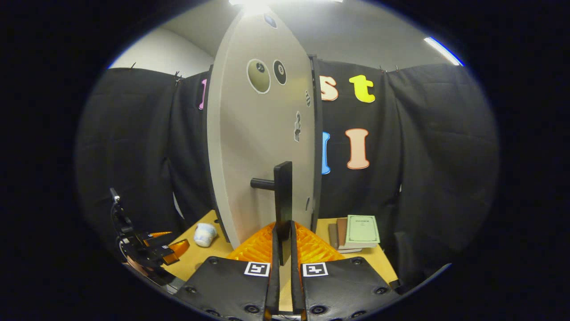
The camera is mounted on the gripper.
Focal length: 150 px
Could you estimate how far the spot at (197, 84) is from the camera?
Roughly 0.397 m.
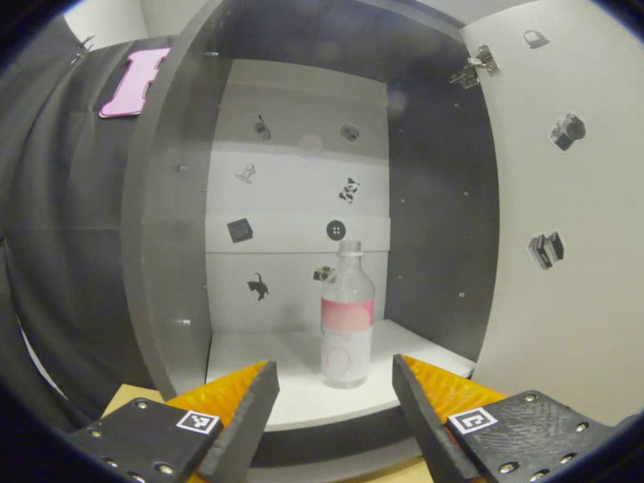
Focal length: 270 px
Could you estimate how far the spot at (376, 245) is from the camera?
Roughly 0.515 m.
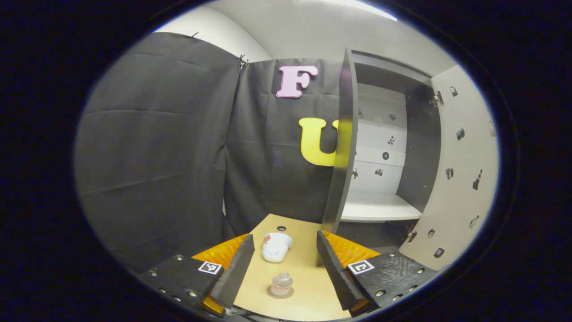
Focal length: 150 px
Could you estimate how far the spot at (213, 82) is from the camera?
Roughly 0.711 m.
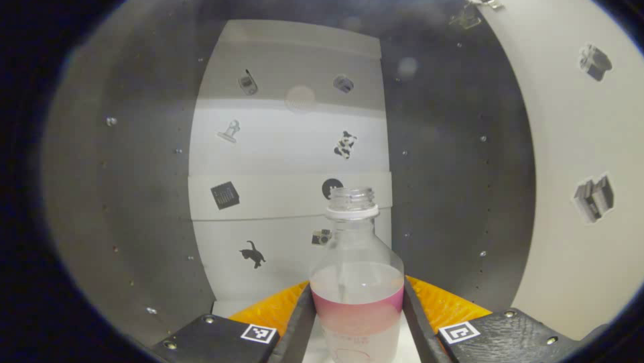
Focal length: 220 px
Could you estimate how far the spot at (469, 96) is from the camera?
Roughly 0.207 m.
